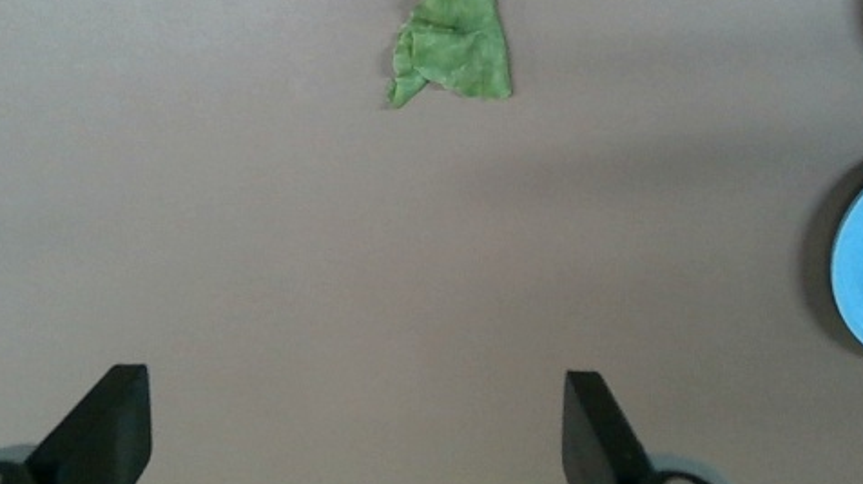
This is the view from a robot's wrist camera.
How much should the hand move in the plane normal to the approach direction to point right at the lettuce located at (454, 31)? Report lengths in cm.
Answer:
Right by 4.9cm, then up by 11.2cm
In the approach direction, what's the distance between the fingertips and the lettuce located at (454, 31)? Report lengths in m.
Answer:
0.386m
